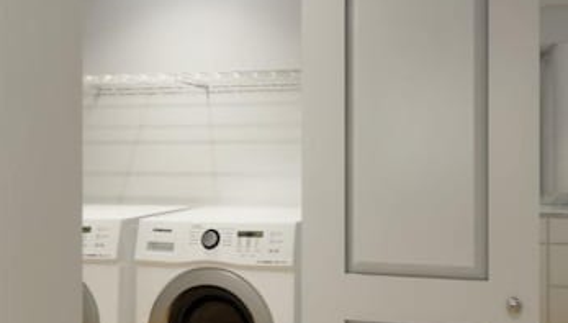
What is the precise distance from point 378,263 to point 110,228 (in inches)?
54.2

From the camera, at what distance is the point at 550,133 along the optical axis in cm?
434

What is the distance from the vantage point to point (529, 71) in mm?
1401

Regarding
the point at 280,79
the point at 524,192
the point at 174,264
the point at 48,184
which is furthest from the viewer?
the point at 280,79

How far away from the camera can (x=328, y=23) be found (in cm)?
161

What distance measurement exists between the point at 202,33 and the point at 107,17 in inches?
24.6

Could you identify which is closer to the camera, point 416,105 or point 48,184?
point 48,184

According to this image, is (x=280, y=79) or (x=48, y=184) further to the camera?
(x=280, y=79)

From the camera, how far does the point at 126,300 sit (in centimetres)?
252

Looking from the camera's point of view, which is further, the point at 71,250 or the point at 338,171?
the point at 338,171

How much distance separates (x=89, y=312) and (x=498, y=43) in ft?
6.73

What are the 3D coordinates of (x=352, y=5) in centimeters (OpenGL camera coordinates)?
(21, 47, -159)

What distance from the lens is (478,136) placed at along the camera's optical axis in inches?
57.7

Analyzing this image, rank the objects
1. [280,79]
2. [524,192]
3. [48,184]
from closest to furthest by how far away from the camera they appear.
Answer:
[48,184]
[524,192]
[280,79]

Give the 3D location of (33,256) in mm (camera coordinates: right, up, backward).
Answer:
(-256, -98, -606)

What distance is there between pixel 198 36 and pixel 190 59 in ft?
0.45

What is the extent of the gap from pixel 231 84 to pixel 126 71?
691mm

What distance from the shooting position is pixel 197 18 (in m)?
3.13

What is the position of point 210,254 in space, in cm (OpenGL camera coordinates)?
(-30, -39, -234)

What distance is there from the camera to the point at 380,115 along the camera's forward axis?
157cm

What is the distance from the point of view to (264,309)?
2.26m

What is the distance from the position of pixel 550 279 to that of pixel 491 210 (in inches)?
107

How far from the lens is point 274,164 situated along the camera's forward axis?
2.98 metres
